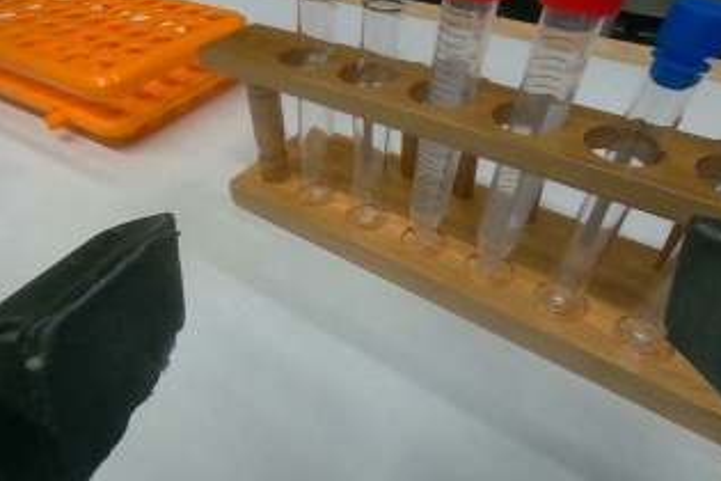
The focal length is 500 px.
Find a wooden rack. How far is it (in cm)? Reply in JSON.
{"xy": [664, 188], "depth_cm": 12.8}
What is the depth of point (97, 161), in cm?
29.3
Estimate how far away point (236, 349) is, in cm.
19.3
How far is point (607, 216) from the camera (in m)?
0.154
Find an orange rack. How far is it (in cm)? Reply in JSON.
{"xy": [78, 44], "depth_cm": 30.7}
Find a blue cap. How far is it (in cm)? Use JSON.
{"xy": [701, 24], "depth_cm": 11.6}
